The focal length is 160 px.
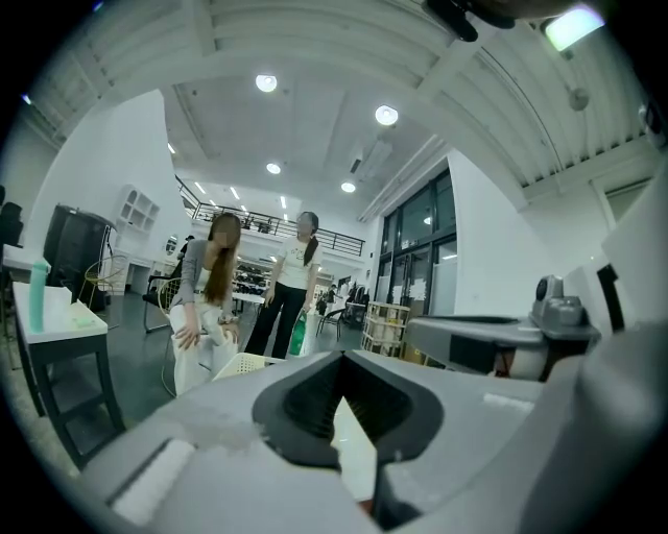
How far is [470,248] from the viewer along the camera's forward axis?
2111mm

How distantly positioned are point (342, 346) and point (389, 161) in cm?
509.1

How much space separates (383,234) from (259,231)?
4.764 metres

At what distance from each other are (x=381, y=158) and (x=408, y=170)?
86.8 centimetres

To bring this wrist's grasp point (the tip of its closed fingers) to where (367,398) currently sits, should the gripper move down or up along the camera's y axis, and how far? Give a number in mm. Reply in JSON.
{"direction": "down", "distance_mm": 20}

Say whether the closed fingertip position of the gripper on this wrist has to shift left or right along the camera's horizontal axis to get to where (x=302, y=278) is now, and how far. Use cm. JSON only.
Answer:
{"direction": "left", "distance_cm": 34.7}

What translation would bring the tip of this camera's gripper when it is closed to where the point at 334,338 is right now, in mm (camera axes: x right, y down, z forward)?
(-112, 1328, 2971)

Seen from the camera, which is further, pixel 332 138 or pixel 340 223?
pixel 340 223

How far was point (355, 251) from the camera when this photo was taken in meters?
6.335

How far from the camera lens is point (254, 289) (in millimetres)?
4802

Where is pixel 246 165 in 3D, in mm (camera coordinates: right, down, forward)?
(-3379, -3881, 4597)

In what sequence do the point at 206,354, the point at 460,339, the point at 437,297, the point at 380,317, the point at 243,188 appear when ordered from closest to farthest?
the point at 460,339 < the point at 206,354 < the point at 380,317 < the point at 437,297 < the point at 243,188

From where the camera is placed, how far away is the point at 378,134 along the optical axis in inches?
128.41

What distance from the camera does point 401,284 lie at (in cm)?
415.4

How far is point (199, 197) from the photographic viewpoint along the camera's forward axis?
4900mm

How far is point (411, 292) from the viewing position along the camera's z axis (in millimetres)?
3687

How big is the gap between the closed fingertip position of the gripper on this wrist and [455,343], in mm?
74

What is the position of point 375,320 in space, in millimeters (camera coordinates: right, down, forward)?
(567, 788, 2409)

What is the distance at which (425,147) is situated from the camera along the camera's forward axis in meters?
2.817

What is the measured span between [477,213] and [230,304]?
3.416m

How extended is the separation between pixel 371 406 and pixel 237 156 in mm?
6859

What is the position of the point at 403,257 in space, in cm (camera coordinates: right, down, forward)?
(183.2, -41.3, 431.9)

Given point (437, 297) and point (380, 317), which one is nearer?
point (380, 317)

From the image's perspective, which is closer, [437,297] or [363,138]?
[437,297]

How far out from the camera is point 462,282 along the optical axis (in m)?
2.152

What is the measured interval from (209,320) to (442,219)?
4.314m

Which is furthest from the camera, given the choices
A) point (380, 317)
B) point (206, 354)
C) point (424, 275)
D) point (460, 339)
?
point (424, 275)
